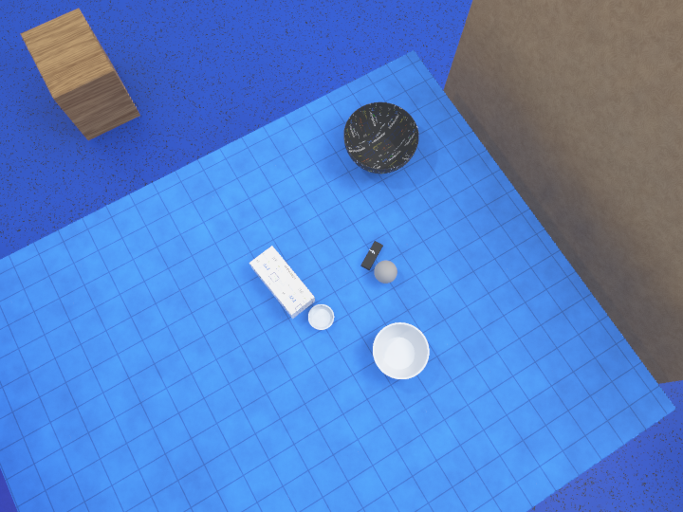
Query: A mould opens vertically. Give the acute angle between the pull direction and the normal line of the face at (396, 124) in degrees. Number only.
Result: 58
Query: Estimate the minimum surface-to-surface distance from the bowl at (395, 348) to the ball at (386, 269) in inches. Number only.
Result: 3.5
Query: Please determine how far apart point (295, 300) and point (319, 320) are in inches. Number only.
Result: 2.7
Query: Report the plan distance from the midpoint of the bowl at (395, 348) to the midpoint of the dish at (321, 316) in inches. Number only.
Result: 6.7
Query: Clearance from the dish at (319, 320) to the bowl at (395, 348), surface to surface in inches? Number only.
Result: 3.7
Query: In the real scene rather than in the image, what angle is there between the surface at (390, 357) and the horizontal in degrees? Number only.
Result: 1
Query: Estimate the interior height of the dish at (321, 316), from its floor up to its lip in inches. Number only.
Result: 0.4
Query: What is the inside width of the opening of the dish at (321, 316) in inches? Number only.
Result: 1.9
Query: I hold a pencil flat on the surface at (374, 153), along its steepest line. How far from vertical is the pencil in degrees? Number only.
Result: 90
